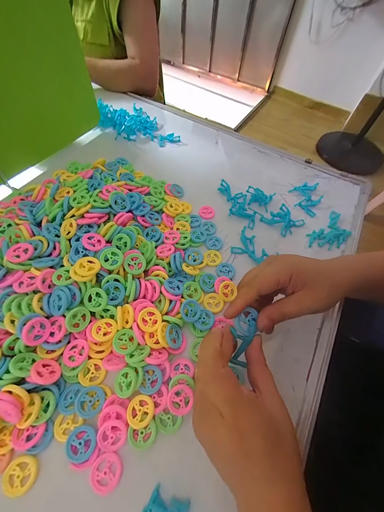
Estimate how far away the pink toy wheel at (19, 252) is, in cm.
27.6
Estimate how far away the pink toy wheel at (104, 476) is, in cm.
21.1
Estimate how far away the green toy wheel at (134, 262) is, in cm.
30.0
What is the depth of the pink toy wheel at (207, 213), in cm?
40.6
